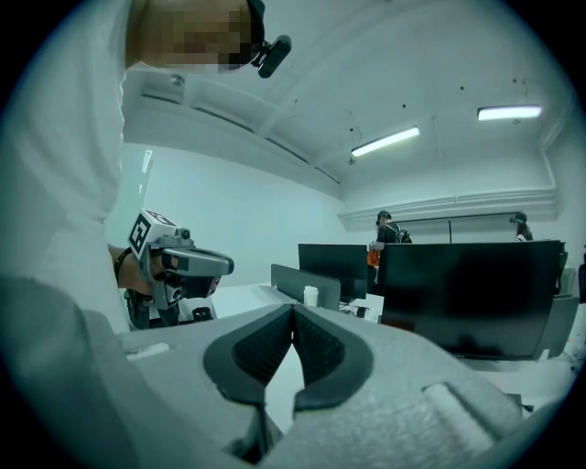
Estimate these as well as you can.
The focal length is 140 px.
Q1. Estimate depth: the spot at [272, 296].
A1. The depth is 1.09 meters.

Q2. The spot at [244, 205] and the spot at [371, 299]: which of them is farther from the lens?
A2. The spot at [244, 205] is further.

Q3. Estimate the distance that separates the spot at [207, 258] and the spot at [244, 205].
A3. Close to 2.15 meters.

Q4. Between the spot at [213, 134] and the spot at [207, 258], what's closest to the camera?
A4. The nearer one is the spot at [207, 258].

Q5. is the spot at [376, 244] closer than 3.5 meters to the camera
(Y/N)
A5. Y

